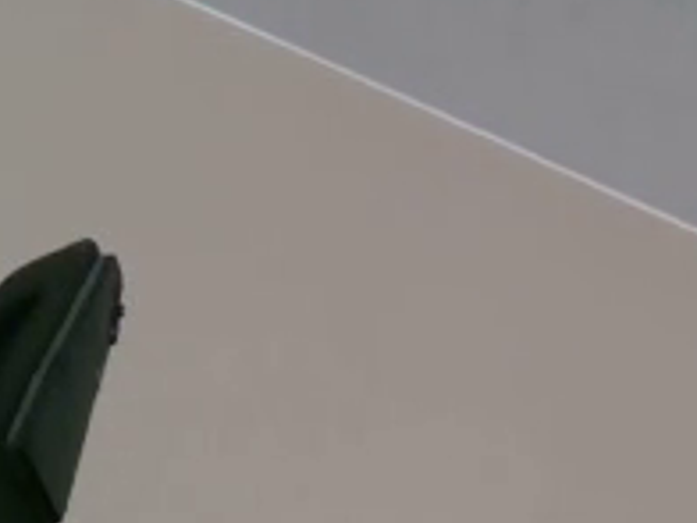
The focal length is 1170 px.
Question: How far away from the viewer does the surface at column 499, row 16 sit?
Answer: 28.8 inches

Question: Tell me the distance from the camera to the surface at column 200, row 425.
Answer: 15.7 inches

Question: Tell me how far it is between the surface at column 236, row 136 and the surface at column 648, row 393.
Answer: 8.6 inches

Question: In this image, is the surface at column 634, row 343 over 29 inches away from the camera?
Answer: No

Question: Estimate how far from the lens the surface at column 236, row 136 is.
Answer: 21.2 inches

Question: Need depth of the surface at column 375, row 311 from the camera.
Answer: 18.5 inches

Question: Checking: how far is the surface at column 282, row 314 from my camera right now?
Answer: 17.9 inches

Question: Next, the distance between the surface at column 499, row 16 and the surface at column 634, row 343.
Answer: 11.7 inches

